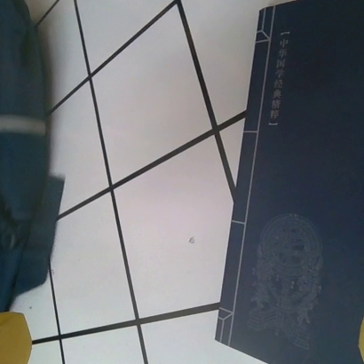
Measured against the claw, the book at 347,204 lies right.
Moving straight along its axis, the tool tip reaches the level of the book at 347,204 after 72 mm.
